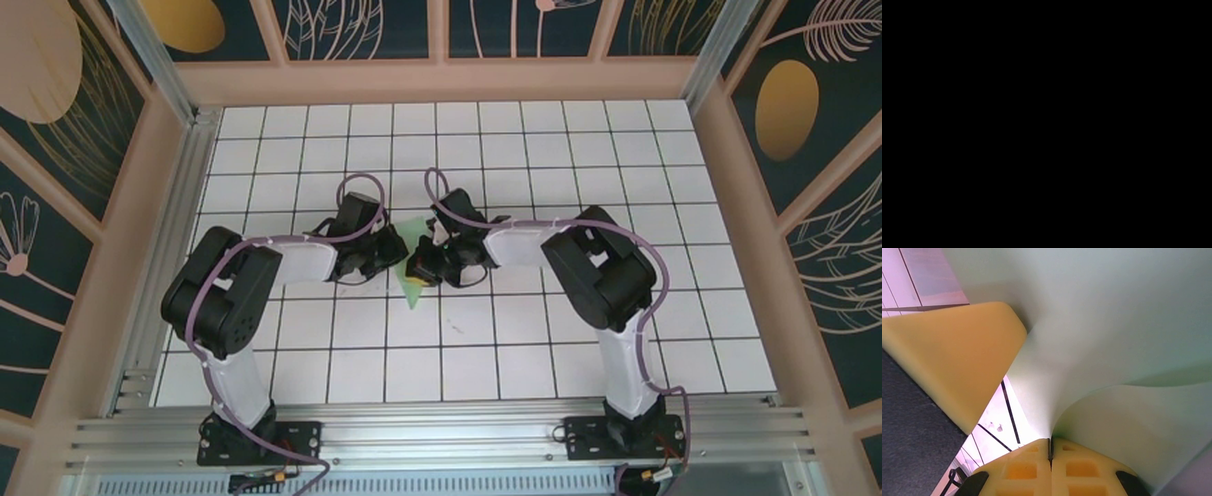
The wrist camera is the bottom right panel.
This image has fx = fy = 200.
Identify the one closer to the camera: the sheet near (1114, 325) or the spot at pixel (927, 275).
I'd say the sheet near (1114, 325).
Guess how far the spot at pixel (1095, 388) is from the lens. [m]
It's about 0.063 meters away.
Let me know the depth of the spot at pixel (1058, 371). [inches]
Somewhere near 2.9 inches.
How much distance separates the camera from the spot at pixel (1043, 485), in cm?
Its depth is about 5.6 centimeters.
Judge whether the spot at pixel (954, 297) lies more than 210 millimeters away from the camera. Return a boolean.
false
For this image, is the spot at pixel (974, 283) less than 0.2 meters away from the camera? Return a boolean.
true
